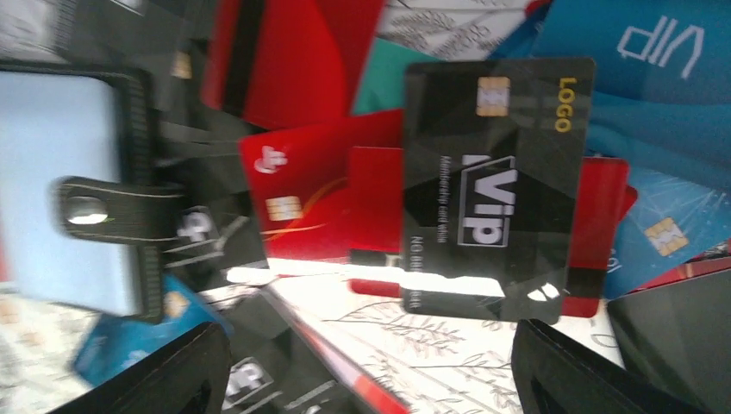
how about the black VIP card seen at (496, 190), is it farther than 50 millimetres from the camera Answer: yep
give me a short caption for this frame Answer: Assorted plastic cards scattered on a table
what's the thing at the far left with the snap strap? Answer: A black card holder or wallet
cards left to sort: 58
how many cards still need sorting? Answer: There are 58 cards left to sort.
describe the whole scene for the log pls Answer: A pile of red, black, blue and teal cards, several with chips, lies on a white surface with a floral pattern. A dark card holder with a snap strap is on the left, and two dark gripper tips show at the bottom edge. The left side of the image is blurry.
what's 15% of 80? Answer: 12
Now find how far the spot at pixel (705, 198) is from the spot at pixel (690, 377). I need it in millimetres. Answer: Close to 66 millimetres.
